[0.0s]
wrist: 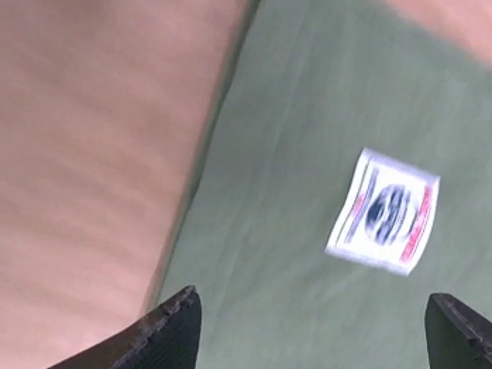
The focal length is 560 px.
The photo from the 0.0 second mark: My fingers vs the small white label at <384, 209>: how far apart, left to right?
2.5 cm right.
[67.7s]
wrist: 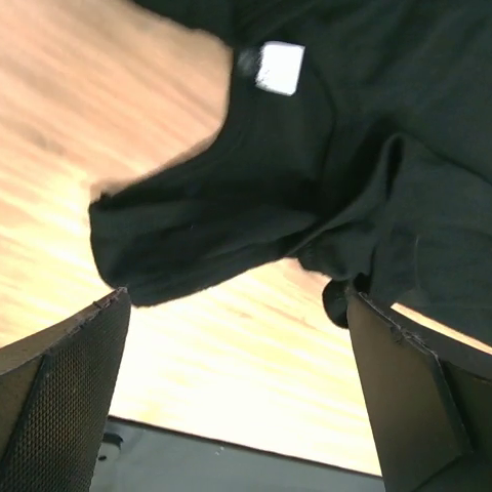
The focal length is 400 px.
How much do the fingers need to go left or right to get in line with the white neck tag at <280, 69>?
1.8 cm right.
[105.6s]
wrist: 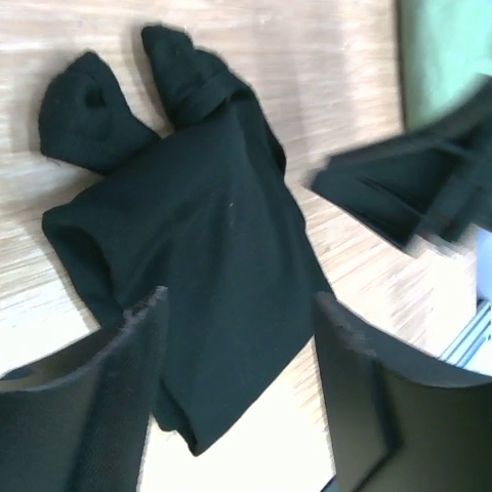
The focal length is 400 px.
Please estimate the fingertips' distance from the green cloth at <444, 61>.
Around 40.5 cm.
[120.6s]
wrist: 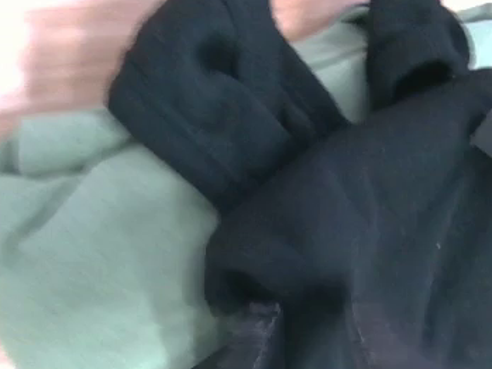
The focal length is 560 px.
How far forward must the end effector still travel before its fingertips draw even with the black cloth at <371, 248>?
Around 2.1 cm.
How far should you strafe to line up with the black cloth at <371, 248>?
1.6 cm right.
